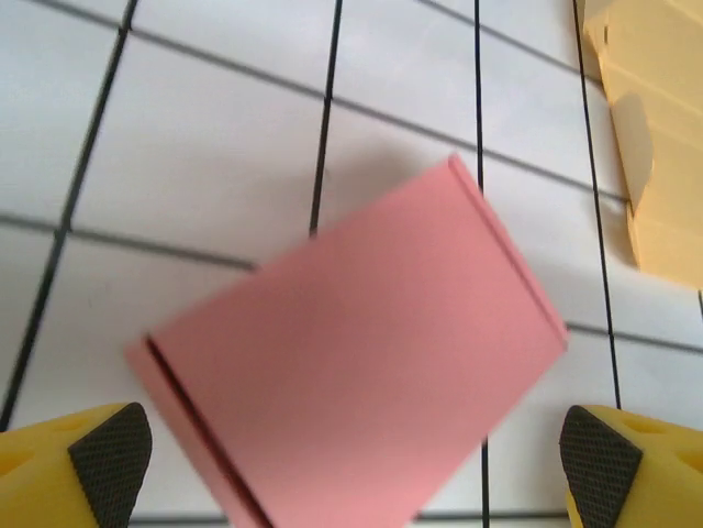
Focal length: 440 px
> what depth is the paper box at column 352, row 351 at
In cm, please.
The distance between the camera and the paper box at column 352, row 351 comes out to 15.6 centimeters.
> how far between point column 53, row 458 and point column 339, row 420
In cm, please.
The distance of point column 53, row 458 from point column 339, row 420 is about 9.4 centimeters.
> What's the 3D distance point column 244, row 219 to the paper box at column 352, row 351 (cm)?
Between point column 244, row 219 and the paper box at column 352, row 351, the distance is 8.1 centimeters.
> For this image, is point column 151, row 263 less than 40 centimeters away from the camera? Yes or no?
Yes
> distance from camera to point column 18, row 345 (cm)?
The depth of point column 18, row 345 is 15.2 centimeters.
